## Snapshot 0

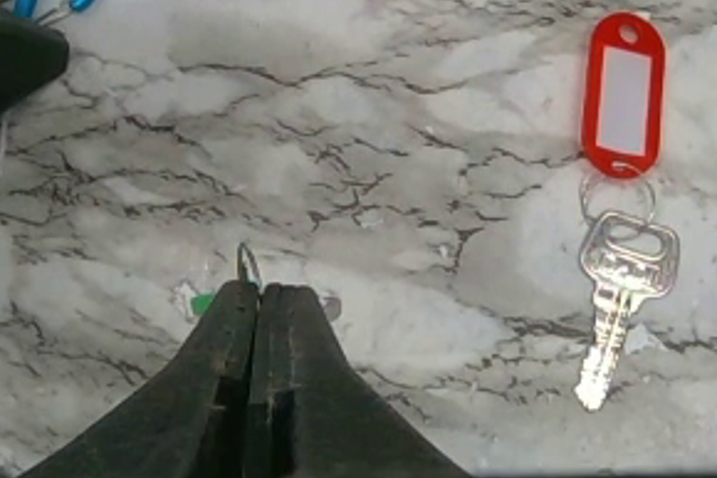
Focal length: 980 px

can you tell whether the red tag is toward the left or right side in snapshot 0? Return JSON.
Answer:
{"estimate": "right"}
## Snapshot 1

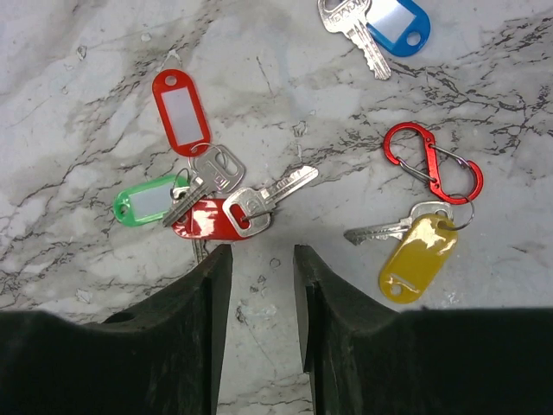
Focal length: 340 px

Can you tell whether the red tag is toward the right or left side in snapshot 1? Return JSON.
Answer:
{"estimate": "left"}
